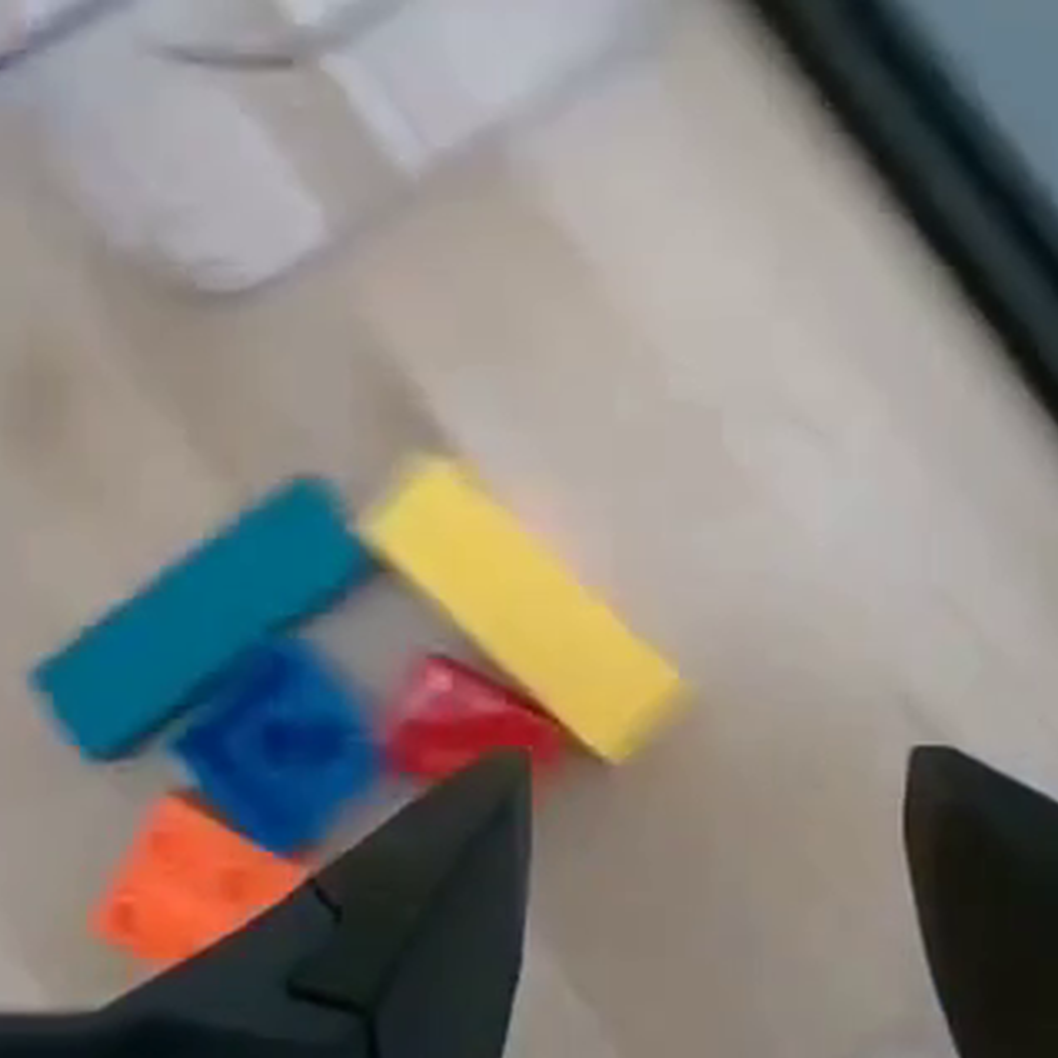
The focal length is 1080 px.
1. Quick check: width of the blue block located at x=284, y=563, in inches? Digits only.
1.0
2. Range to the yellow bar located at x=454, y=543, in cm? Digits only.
22.3
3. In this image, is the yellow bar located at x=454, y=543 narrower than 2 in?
Yes
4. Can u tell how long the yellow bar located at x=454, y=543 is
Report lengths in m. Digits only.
0.073
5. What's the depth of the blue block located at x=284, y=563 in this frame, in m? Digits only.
0.223
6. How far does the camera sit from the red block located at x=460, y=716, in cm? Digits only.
22.2
